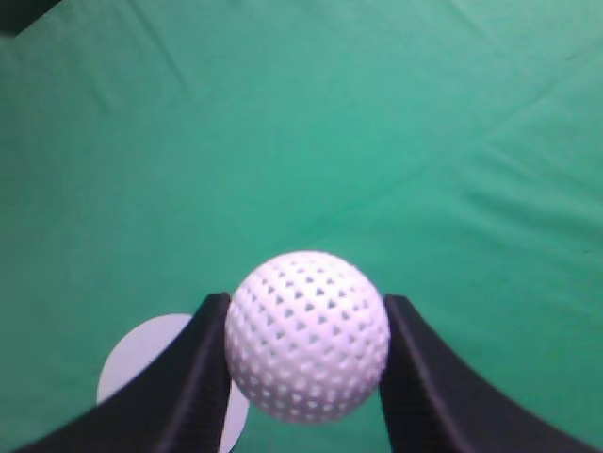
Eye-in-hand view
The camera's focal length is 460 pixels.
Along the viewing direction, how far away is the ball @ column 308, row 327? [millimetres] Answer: 90 millimetres.
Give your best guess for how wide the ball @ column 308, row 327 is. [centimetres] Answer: 3.6 centimetres.
